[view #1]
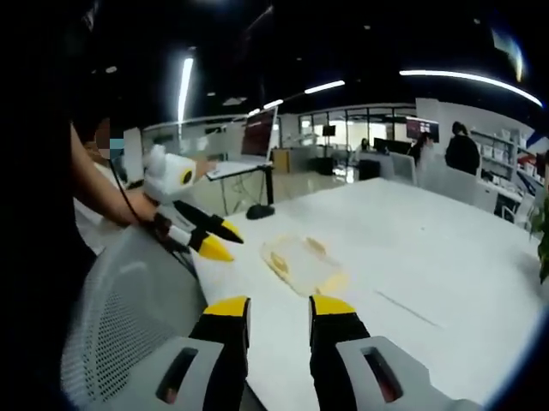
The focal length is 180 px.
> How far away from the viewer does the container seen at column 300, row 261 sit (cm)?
37.4 cm
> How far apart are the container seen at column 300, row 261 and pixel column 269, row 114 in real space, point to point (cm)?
62.8 cm
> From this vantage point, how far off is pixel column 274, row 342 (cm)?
20.6 cm
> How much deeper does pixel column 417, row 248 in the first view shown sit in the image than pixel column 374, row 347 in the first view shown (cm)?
30.7 cm
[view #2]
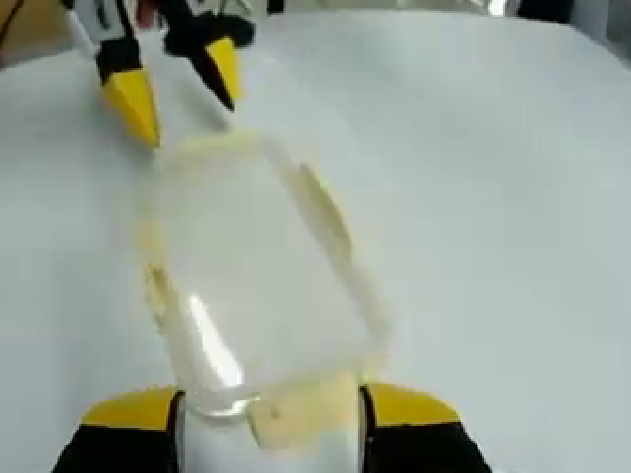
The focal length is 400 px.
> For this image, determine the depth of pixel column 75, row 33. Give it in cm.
17.6 cm
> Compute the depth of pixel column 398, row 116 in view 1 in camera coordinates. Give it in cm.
392.2 cm
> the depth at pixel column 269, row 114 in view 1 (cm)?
70.6 cm
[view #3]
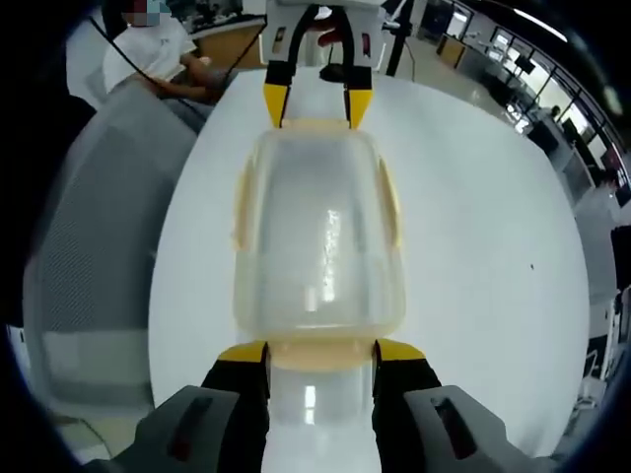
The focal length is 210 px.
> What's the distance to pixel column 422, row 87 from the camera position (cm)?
39.2 cm
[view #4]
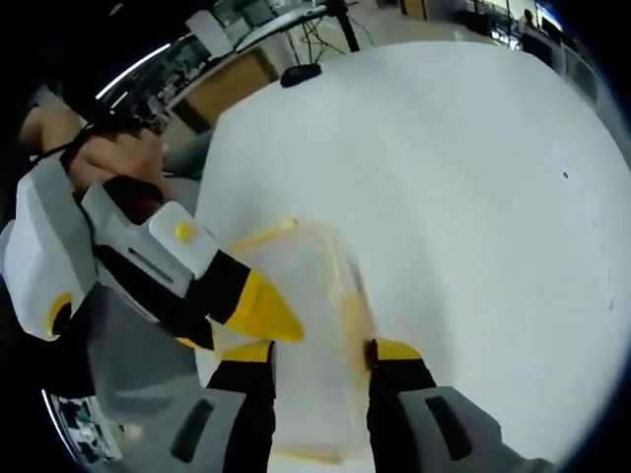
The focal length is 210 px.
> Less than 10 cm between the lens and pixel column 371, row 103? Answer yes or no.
no
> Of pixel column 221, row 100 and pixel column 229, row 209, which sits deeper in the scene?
pixel column 221, row 100
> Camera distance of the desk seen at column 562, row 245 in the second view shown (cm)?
26.4 cm
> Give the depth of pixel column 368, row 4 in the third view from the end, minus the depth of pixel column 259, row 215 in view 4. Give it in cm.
241.7 cm
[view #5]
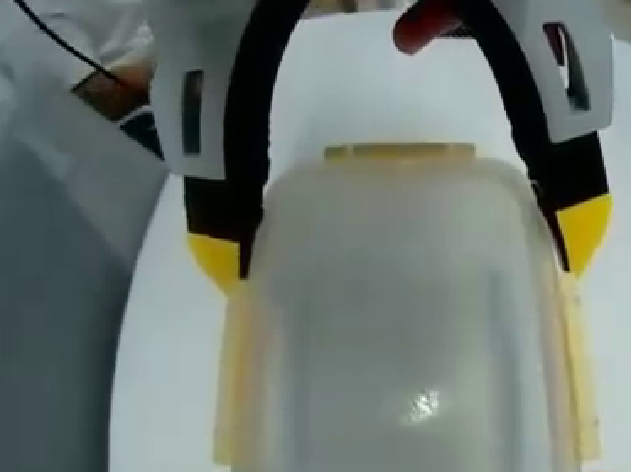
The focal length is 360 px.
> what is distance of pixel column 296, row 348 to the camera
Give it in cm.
14.3 cm
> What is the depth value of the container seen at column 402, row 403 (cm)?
12.4 cm
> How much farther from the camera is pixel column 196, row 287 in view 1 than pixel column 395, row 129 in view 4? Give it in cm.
8.0 cm
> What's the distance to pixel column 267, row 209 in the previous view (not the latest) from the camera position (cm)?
26.7 cm
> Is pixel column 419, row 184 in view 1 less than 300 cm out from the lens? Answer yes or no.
yes
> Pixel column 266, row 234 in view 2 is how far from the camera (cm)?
23.7 cm
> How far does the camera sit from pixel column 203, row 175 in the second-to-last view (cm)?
37.0 cm
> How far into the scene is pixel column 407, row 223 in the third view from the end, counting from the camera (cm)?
23.7 cm
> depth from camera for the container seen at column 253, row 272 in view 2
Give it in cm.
21.9 cm
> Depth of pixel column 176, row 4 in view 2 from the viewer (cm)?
21.8 cm
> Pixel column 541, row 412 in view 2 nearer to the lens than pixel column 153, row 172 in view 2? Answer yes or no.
yes
